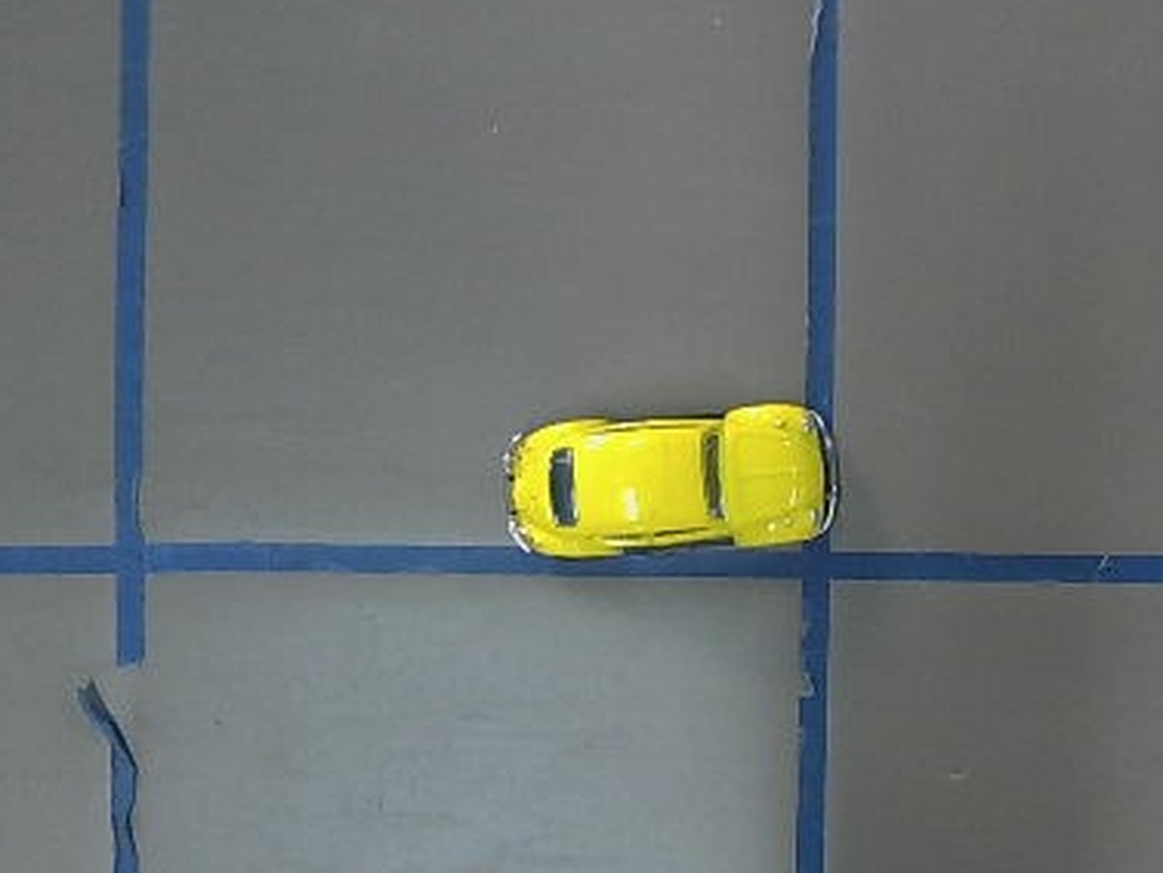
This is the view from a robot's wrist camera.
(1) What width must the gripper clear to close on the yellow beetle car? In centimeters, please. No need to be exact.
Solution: 4
